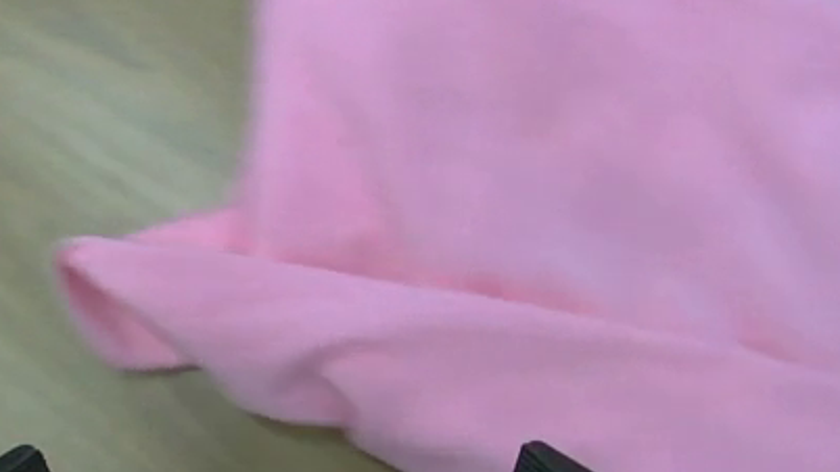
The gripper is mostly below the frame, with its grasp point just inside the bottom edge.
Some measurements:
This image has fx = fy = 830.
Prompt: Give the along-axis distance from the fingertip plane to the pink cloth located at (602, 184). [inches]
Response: 4.8 inches

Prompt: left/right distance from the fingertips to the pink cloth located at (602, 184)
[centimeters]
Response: right: 9.7 centimeters

